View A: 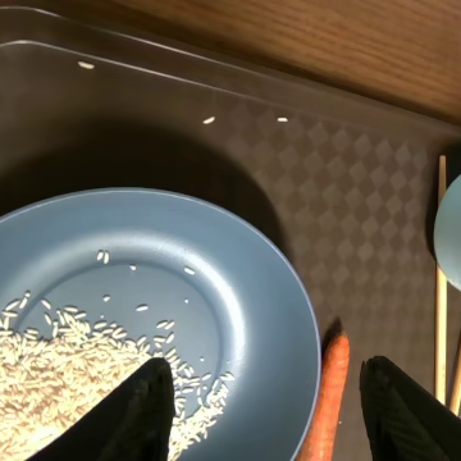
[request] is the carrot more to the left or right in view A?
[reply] right
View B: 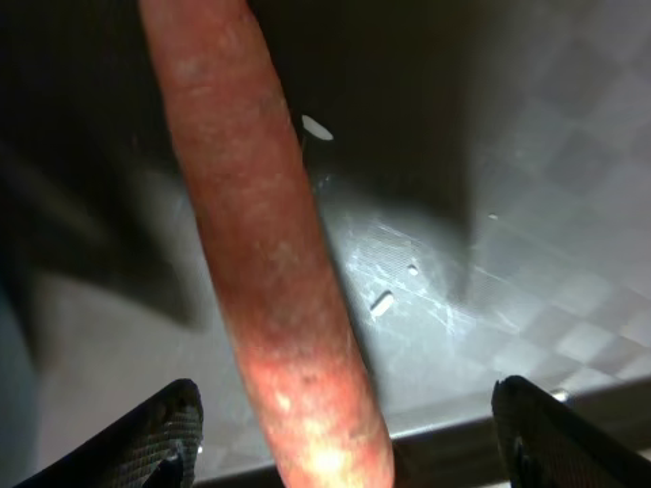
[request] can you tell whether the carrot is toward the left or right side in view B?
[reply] left
